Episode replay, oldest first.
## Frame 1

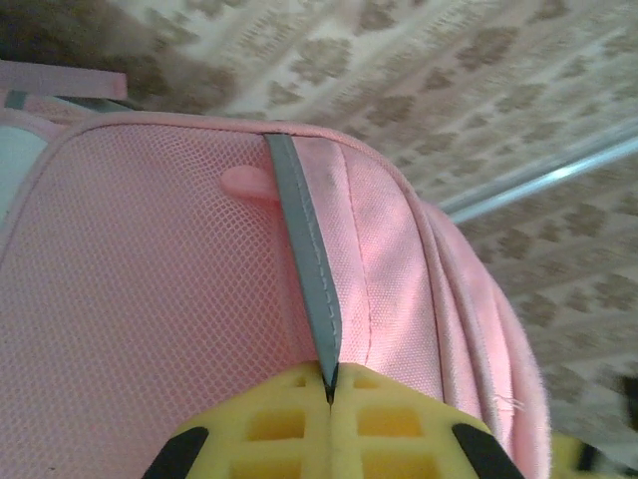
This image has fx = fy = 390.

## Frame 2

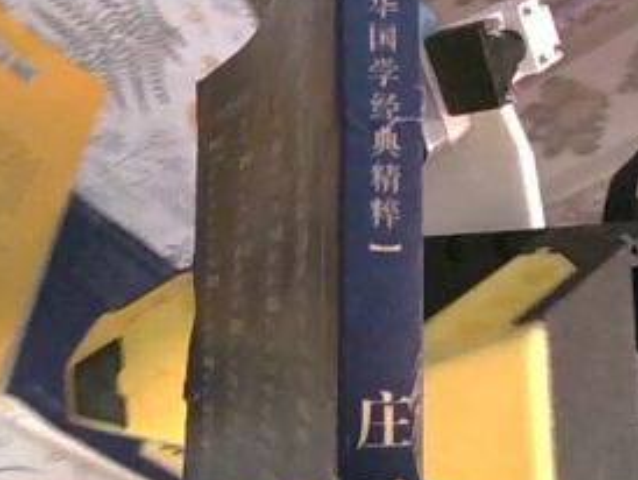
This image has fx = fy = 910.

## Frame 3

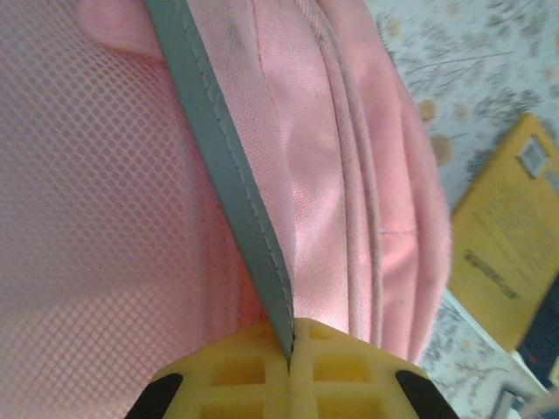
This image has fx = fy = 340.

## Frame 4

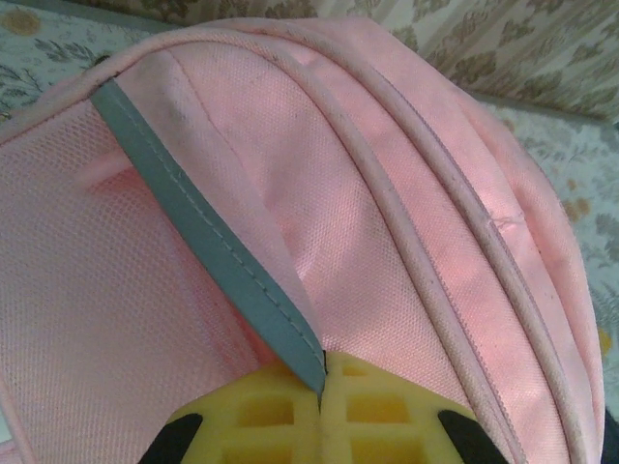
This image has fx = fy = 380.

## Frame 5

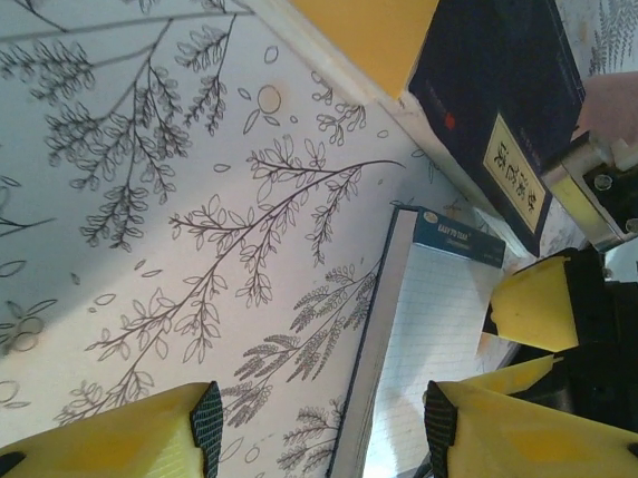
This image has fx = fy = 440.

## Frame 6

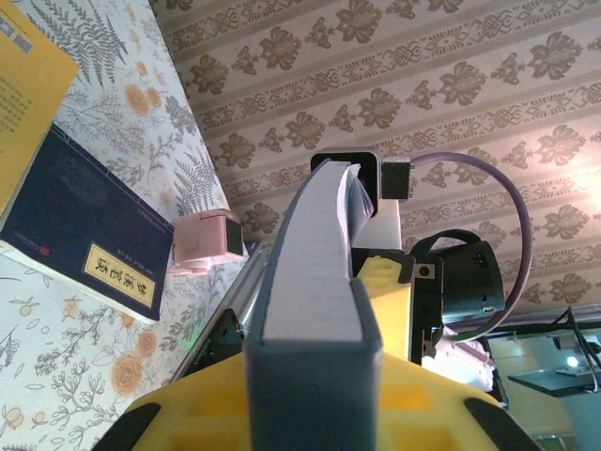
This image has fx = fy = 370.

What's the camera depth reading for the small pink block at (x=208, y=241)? about 17.8 inches
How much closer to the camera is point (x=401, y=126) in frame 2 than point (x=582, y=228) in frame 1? 25.6 inches
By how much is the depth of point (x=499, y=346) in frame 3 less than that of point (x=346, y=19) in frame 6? 9.7 inches
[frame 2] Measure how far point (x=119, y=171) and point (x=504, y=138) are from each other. about 12.7 inches
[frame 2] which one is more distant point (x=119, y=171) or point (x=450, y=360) point (x=119, y=171)
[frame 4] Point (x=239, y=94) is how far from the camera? about 4.7 inches
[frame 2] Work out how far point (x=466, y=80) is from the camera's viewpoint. about 9.3 inches
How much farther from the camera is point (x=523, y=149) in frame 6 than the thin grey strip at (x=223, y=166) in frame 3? 21.3 inches
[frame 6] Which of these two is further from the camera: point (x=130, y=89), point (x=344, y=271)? point (x=130, y=89)
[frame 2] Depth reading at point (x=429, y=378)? about 6.2 inches
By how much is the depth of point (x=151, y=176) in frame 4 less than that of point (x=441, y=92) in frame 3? 9.2 inches
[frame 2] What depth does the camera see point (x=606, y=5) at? about 26.5 inches
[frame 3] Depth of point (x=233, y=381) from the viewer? about 2.8 inches
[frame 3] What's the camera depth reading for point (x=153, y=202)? about 3.2 inches
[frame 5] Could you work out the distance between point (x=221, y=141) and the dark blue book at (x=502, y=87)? about 6.3 inches
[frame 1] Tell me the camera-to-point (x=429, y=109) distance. about 21.2 inches
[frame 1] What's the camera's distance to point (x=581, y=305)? about 28.4 inches
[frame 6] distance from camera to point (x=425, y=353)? about 8.5 inches
